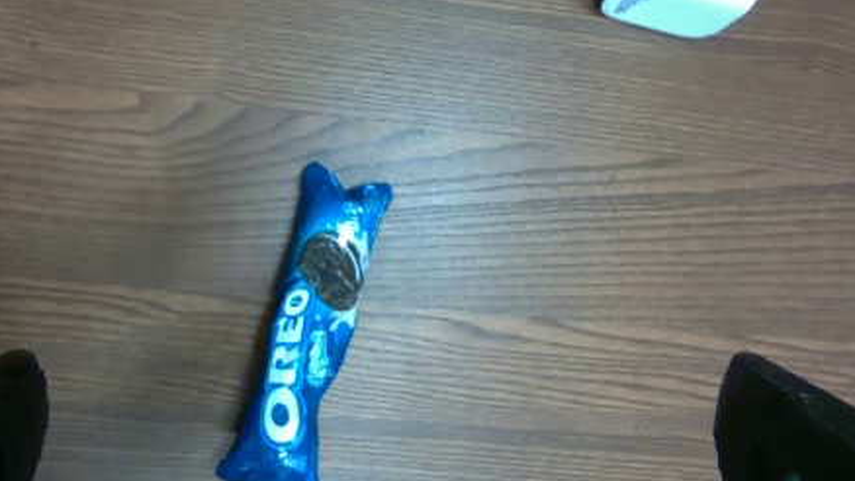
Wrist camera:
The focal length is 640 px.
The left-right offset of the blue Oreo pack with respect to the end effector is 0.056 m to the left.
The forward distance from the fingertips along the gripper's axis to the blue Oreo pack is 0.178 m.
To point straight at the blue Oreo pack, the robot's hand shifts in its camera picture down.
